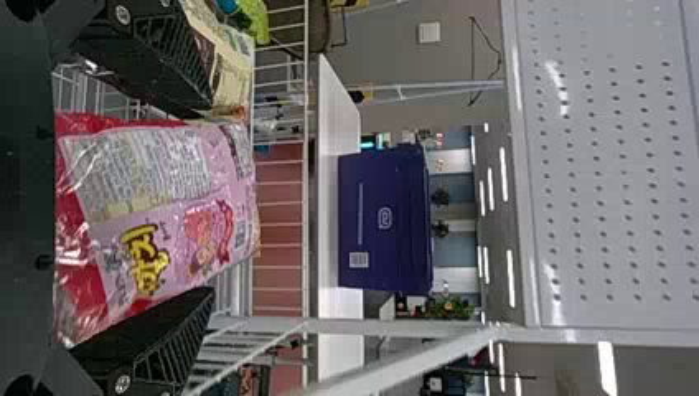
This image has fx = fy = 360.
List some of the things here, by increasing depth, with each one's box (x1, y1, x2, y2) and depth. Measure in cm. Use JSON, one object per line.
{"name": "white perforated metal panel", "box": [503, 0, 699, 328], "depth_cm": 38.0}
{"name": "blue box", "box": [338, 145, 434, 295], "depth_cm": 128.3}

